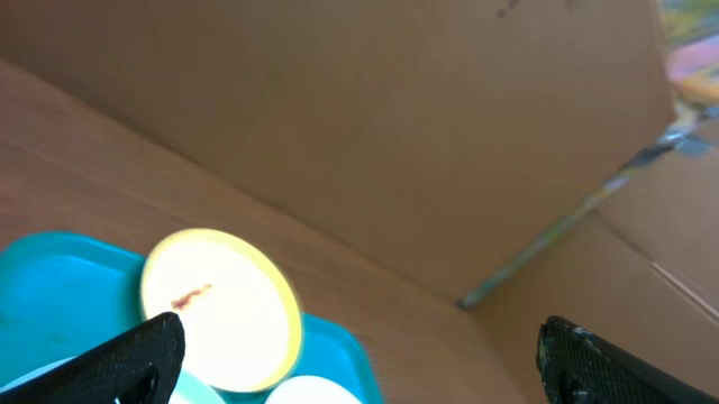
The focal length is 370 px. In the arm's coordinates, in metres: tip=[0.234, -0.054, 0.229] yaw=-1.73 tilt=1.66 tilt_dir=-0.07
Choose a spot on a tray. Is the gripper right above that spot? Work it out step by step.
Tray: pixel (69, 274)
Going straight down, the gripper lands: below the picture
Gap right in the picture ≈ -0.118 m
Gap up in the picture ≈ 0.190 m
Picture right, in the arm's axes = (cos(yaw), sin(yaw)) = (cos(-1.73), sin(-1.73)) = (-0.159, -0.987)
Picture up, in the arm's axes = (-sin(yaw), cos(yaw)) = (0.987, -0.159)
Move = gap right × picture right + gap up × picture up = -0.118 × (-0.159, -0.987) + 0.190 × (0.987, -0.159) = (0.206, 0.086) m
New position = tip + move = (0.234, -0.054) + (0.206, 0.086) = (0.440, 0.032) m
Distance to move = √(0.206² + 0.086²) = 0.223 m
Lined up (within 0.02 m)? 0.223 ≥ 0.02, so no
